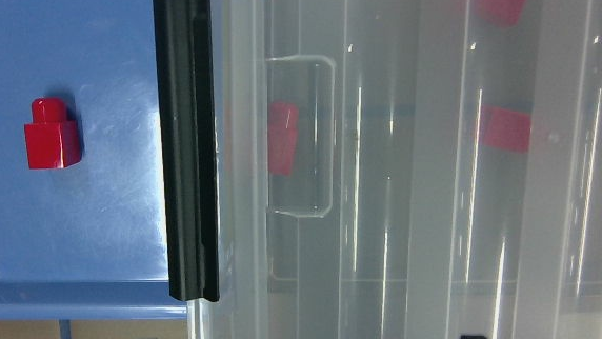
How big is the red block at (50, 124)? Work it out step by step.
Actual span ≈ 5.7 cm
Edge pixels: (47, 98), (55, 167)
Span in pixels = sqrt((55 - 47)^2 + (167 - 98)^2) = 69 px
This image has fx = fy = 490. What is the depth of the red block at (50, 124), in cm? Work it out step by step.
Distance = focal length * actual span / span in pixels = 490 * 5.7 / 69 = 40.5 cm
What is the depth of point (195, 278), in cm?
25.6
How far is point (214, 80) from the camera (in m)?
0.239
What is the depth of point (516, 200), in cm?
43.0
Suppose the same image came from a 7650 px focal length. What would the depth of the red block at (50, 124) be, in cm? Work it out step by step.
Distance = focal length * actual span / span in pixels = 7650 * 5.7 / 69 = 632.0 cm
